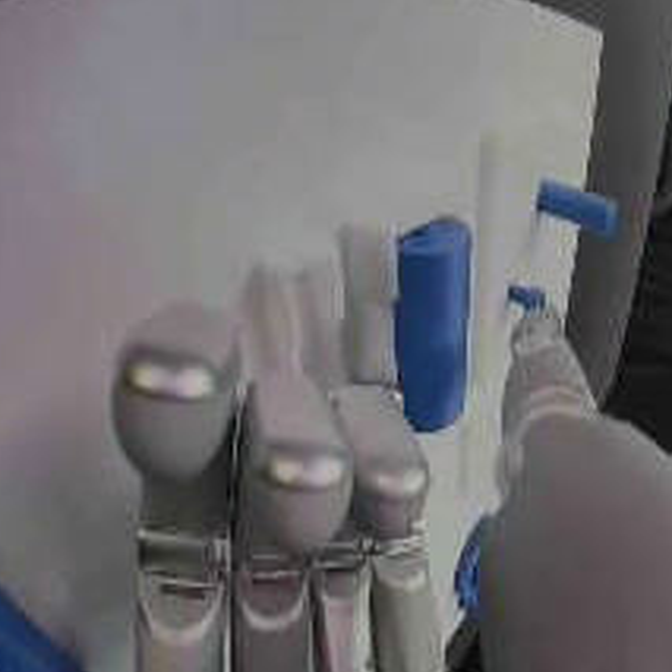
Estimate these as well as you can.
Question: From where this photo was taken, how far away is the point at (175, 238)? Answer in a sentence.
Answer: The point at (175, 238) is at a depth of 0.104 m.

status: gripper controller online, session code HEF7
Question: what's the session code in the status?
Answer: The session code is HEF7.

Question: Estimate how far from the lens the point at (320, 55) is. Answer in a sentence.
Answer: Looking through the camera, the point at (320, 55) is about 0.118 m away.

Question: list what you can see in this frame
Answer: Grey robot fingers, a large blue cylinder, smaller blue pegs and a white panel.

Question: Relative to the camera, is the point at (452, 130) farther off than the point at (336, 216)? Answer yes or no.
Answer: yes

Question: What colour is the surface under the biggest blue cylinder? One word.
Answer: White

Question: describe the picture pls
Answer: A grey robotic hand reaches over a white surface with a thick blue cylinder and a couple of smaller blue pegs near its fingers.

